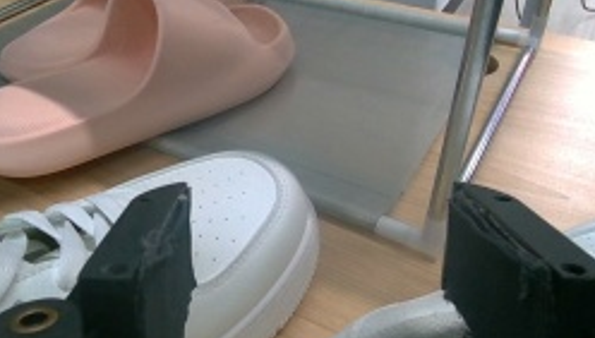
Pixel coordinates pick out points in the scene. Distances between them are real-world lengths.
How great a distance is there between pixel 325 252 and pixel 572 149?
18.4cm

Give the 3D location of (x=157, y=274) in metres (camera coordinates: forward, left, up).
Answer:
(0.077, 0.021, -0.016)

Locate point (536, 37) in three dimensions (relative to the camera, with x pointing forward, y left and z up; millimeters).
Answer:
(441, -196, 108)

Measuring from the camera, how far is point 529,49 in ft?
1.41

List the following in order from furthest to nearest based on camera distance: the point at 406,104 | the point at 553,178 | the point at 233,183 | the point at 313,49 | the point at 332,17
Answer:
the point at 332,17, the point at 313,49, the point at 406,104, the point at 553,178, the point at 233,183

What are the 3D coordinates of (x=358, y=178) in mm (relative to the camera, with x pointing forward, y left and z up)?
(319, -37, -6)

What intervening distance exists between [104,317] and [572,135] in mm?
356

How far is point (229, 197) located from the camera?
22.9 cm

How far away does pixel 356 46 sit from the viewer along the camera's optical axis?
44.7 centimetres

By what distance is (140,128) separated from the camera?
1.094 feet

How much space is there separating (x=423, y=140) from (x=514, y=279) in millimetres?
278

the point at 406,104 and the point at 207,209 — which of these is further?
the point at 406,104

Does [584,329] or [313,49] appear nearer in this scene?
[584,329]

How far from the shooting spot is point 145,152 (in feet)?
1.14

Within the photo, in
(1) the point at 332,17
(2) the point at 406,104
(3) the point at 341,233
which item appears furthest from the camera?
(1) the point at 332,17

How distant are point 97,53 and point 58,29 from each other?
0.192 feet

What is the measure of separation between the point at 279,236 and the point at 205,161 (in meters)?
0.06

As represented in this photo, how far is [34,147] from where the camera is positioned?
0.30 m

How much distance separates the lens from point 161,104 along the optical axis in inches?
13.58

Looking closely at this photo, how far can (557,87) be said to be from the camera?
0.40m

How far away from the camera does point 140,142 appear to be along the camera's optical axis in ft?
1.16

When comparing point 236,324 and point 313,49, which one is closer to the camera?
point 236,324

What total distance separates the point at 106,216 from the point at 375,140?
199 millimetres
